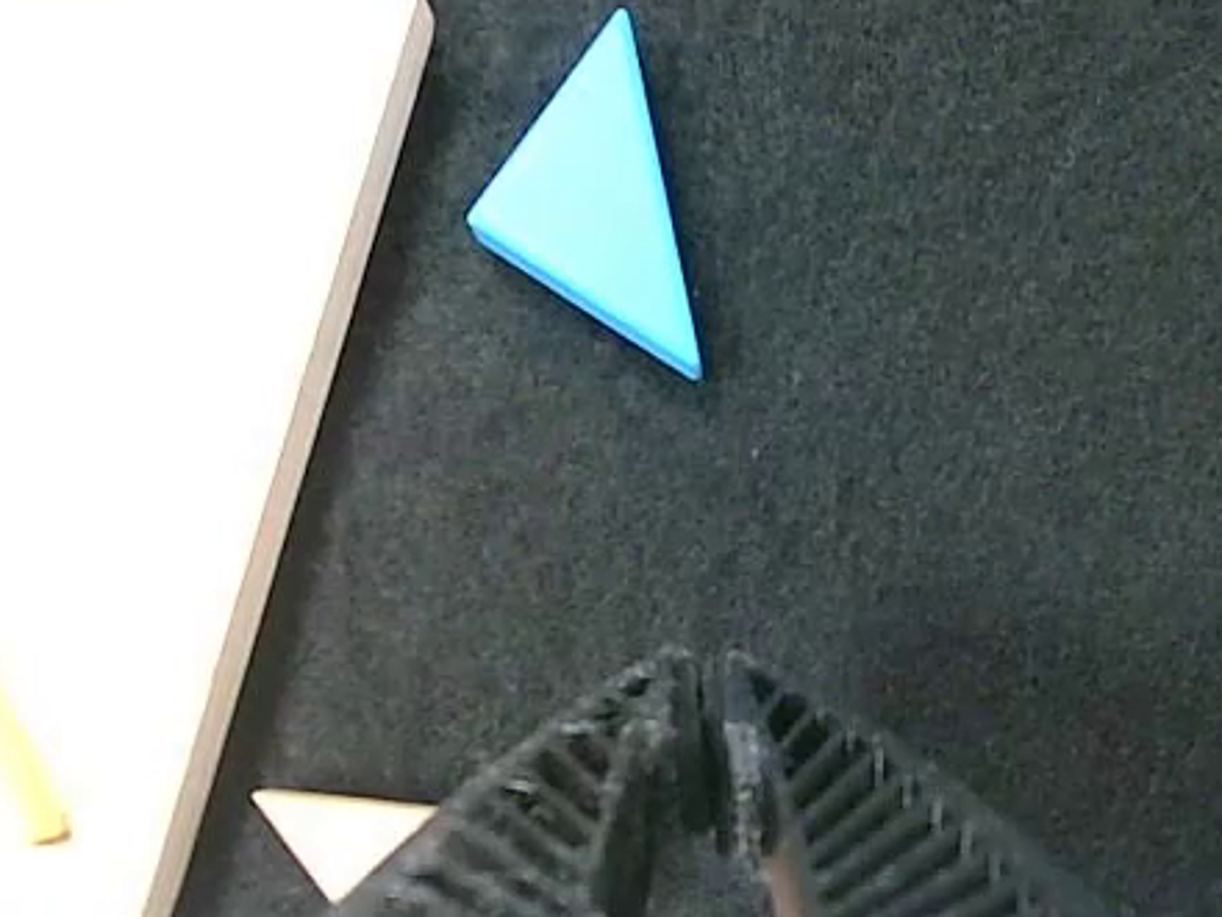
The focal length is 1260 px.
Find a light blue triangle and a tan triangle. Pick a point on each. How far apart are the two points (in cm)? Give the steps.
Light blue triangle: at (598, 201), depth ≈ 15.5 cm
Tan triangle: at (348, 835), depth ≈ 14.7 cm
Difference across the image ≈ 8.1 cm
Depth difference = 15.5 - 14.7 = 0.8 cm
Straight-line distance = √(difference across the image² + depth difference²) = √(8.1² + 0.8²) = 8.1 cm
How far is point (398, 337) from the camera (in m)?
0.160
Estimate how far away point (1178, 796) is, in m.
0.159
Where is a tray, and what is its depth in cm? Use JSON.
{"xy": [154, 429], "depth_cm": 15.1}
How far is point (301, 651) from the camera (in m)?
0.154
